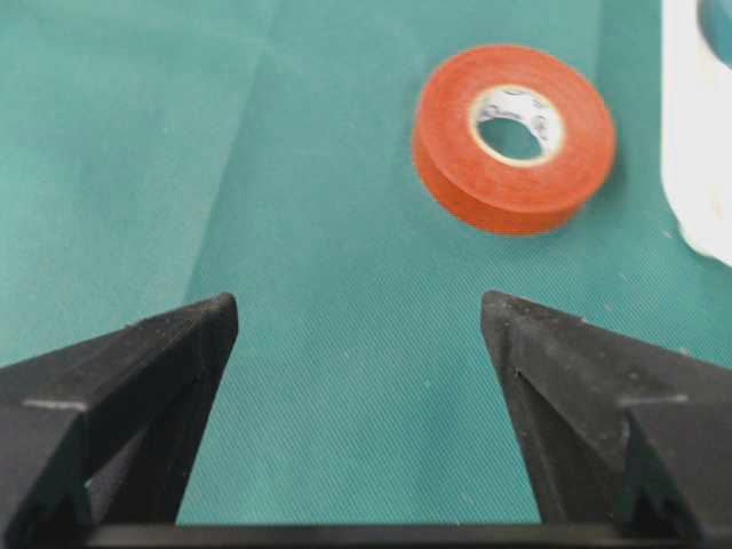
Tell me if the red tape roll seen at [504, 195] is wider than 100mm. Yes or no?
no

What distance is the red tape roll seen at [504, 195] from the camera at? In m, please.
~0.265m

